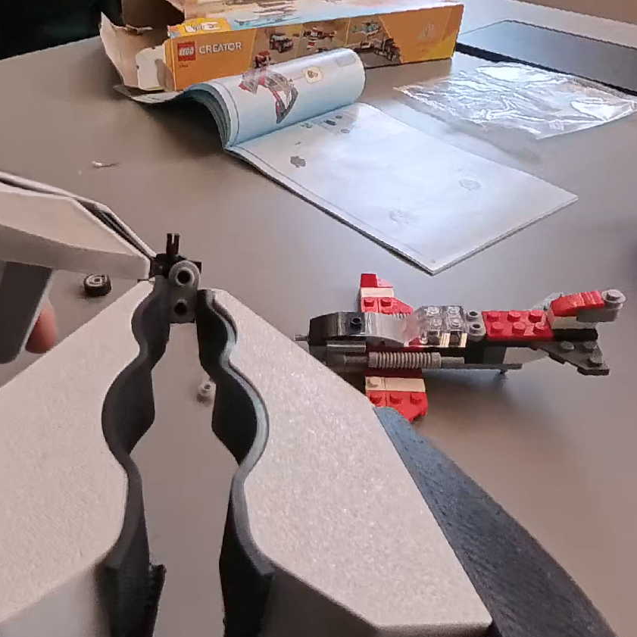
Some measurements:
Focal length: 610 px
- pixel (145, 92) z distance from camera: 21 inches.
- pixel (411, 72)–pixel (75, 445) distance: 22 inches.
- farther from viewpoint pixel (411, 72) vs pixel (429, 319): Pixel (411, 72).
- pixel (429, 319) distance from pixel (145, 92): 15 inches.
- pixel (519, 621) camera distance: 3 inches.
